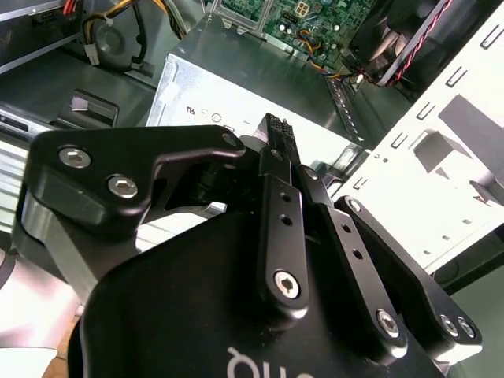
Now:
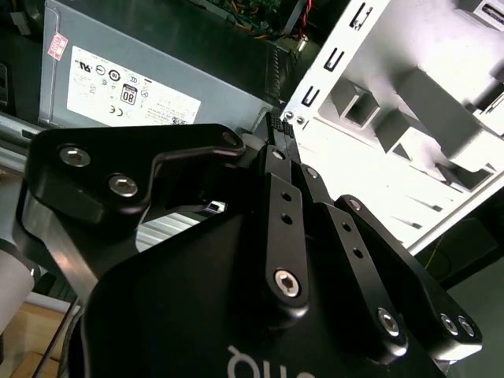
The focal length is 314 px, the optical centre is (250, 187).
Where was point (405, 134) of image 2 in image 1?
[447, 157]
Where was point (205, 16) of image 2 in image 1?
[269, 50]
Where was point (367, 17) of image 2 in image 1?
[460, 78]
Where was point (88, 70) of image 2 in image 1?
[193, 113]
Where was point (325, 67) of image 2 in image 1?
[417, 117]
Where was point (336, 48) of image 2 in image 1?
[429, 102]
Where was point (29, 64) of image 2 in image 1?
[104, 95]
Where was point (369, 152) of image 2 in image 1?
[407, 170]
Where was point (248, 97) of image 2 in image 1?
[336, 137]
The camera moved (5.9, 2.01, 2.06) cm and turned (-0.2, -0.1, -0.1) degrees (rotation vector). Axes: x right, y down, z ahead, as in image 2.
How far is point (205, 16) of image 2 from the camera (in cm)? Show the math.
Same point in image 1: (269, 50)
Lens distortion: small
Corrected for the turn = (269, 50) rotated by (0.2, 0.1, 0.1) degrees = (270, 49)
Disparity in x = 270 − 205 = 65 px
Pixels from centre = 270 − 250 = 20 px
Depth = (focal length × move right − pixels from centre × move ahead) ÷ disparity = (314 × 5.9 − 20 × 2.06) ÷ 65 = (1852.6 − 41.2) ÷ 65 = 1811.4 ÷ 65 = 27.9 cm
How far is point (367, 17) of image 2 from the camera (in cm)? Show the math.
Same point in image 1: (460, 78)
Lens distortion: small
Corrected for the turn = (460, 78) rotated by (0.2, 0.1, 0.1) degrees = (461, 77)
Disparity in x = 461 − 367 = 94 px
Pixels from centre = 461 − 250 = 211 px
Depth = (focal length × move right − pixels from centre × move ahead) ÷ disparity = (314 × 5.9 − 211 × 2.06) ÷ 94 = (1852.6 − 434.66) ÷ 94 = 1417.94 ÷ 94 = 15.1 cm
